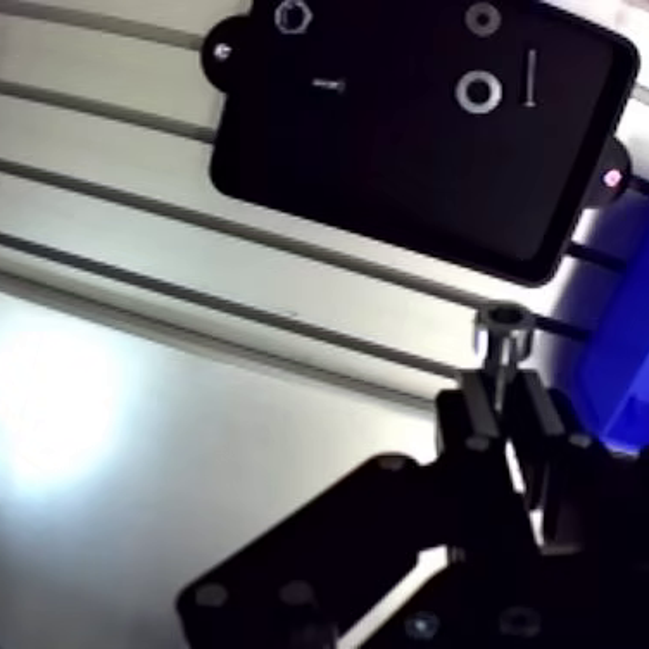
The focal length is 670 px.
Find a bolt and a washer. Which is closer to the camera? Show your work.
Bolt: at (503, 328), depth ≈ 16.1 cm
Washer: at (478, 90), depth ≈ 33.0 cm
Depths: 16.1 < 33.0
Closer: bolt
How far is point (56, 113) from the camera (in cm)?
34.3
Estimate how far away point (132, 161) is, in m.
0.357
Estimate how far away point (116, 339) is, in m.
0.398
